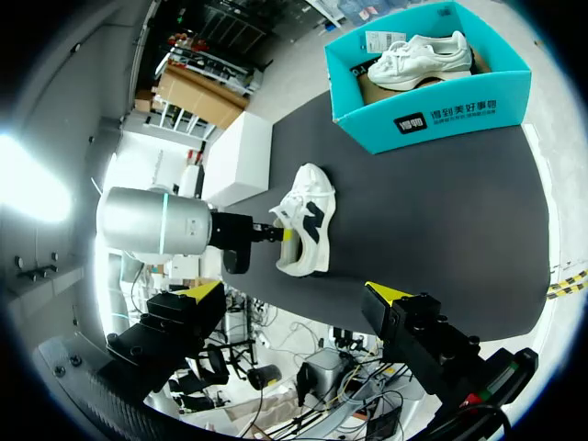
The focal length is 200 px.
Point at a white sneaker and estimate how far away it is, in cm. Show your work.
Pixel: (305, 211)
Edges: (294, 276), (308, 164)
Apparent size = sqrt((308 - 294)**2 + (276 - 164)**2) = 113 px
Physical size ~ 27.8 cm
Depth = focal length * physical size / apparent size = 200 * 27.8 / 113 = 49.2 cm
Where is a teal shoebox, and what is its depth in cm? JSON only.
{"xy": [397, 112], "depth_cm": 25.8}
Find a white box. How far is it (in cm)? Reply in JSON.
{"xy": [237, 165], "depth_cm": 62.0}
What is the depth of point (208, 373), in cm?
165.0
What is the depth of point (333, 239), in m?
0.469
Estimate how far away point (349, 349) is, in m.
0.918
